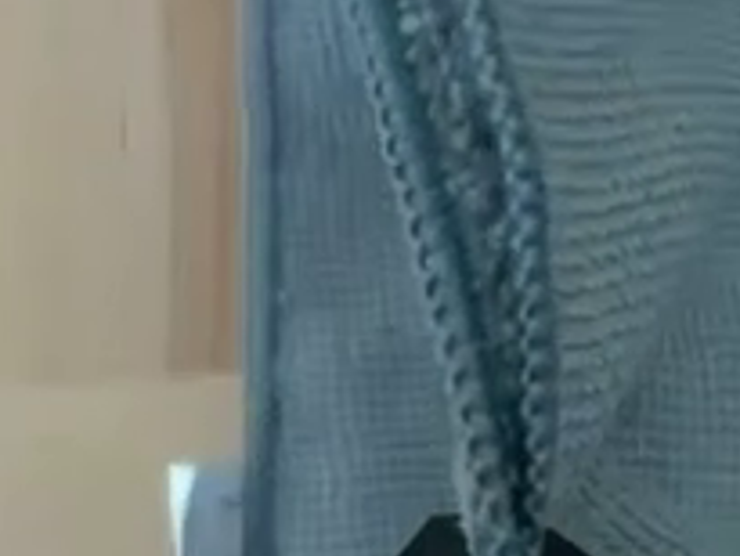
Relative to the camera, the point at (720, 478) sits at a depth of 0.132 metres.
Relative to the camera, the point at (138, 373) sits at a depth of 0.164 metres.
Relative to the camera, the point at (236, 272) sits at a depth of 0.168 metres.
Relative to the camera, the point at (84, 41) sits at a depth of 0.178 metres.
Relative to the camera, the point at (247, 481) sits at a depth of 0.151 metres.
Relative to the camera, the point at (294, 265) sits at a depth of 0.152 metres.
